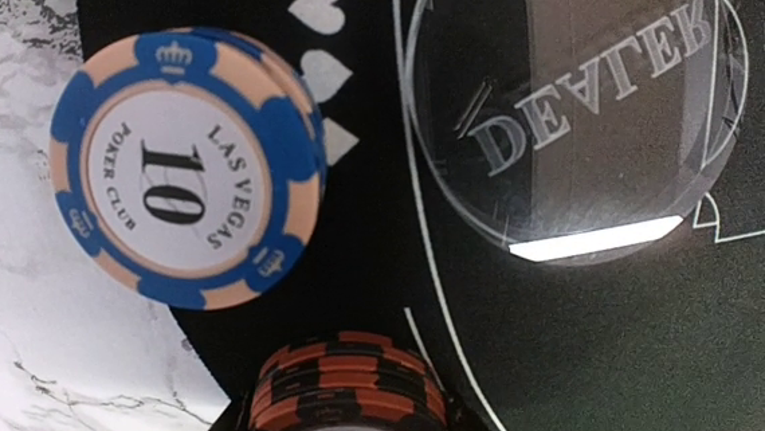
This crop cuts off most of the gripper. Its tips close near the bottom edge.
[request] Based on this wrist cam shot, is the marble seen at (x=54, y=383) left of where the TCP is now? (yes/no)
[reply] Yes.
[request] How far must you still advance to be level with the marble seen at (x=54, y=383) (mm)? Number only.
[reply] 6
